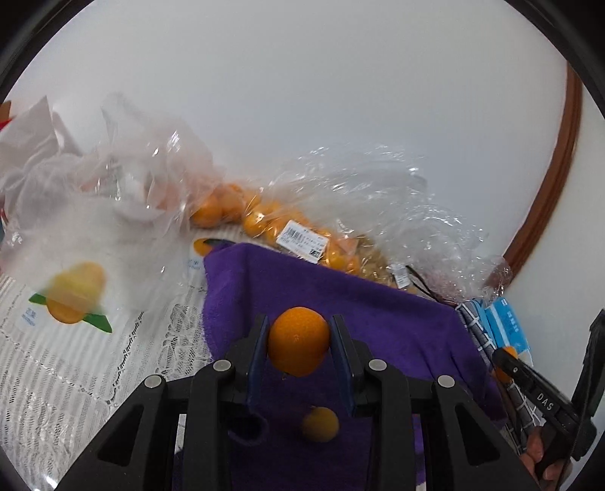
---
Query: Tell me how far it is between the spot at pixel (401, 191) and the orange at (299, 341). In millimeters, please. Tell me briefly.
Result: About 345 mm.
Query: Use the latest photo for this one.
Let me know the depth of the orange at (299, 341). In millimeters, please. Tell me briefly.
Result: That's 103 mm.
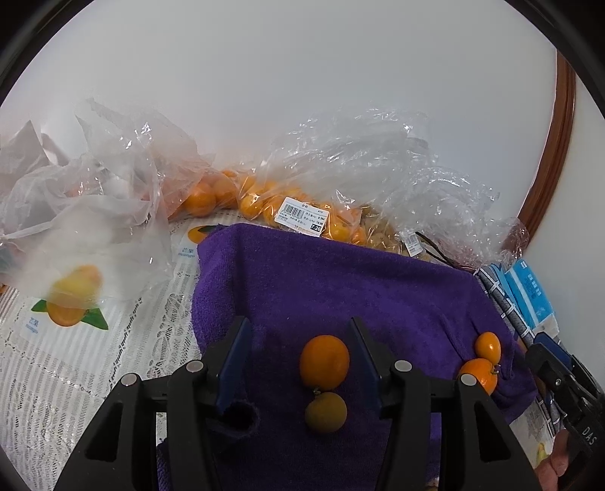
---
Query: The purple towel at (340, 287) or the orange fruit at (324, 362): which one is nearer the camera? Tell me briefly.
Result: The orange fruit is closer.
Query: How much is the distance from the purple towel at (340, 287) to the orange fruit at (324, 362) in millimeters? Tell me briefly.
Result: It comes to 103 mm.
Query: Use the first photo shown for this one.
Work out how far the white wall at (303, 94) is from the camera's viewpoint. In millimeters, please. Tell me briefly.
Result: It's roughly 271 mm from the lens.
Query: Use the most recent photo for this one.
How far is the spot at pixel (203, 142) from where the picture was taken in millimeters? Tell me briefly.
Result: 289 mm or so.
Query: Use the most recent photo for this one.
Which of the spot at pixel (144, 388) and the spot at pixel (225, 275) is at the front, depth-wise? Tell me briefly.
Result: The spot at pixel (144, 388).
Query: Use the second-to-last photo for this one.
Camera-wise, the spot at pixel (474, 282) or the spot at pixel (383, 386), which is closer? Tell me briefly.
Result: Closer: the spot at pixel (383, 386)
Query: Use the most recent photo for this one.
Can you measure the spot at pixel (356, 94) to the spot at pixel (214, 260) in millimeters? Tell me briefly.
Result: That's roughly 306 mm.
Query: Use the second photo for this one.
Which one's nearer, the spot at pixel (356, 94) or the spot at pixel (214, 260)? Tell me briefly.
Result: Closer: the spot at pixel (214, 260)
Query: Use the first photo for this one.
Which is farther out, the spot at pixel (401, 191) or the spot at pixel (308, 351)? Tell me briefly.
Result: The spot at pixel (401, 191) is farther.
